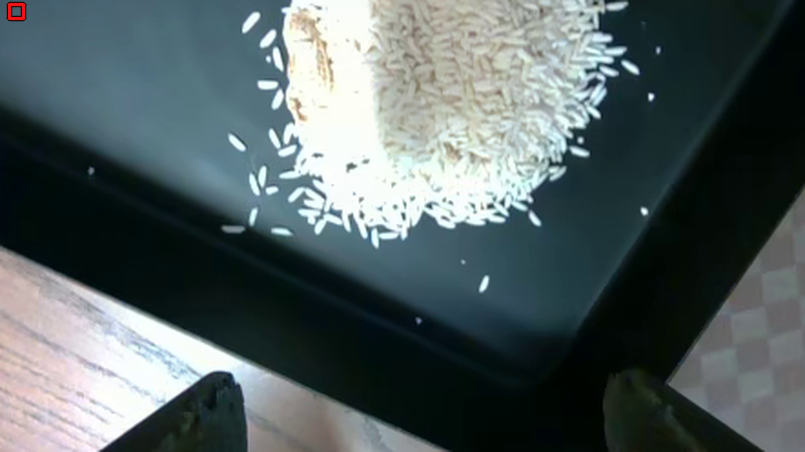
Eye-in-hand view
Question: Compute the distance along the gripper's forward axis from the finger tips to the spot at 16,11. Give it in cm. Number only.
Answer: 10.7

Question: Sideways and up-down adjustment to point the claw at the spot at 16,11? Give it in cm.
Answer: 11.8 to the left, then 4.4 up

